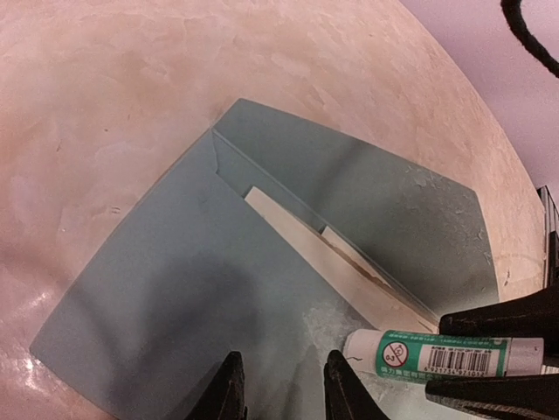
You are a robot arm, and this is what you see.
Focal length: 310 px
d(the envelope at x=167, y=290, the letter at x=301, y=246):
0.06 m.
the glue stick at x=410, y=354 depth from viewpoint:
0.09 m.
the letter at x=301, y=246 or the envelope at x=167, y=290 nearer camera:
The envelope.
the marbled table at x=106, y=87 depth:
0.11 m.
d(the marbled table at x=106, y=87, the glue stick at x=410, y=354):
0.16 m.
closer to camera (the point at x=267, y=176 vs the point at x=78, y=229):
The point at x=78, y=229.
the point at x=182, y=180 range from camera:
0.11 m.
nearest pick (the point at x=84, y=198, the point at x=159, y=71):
The point at x=84, y=198.
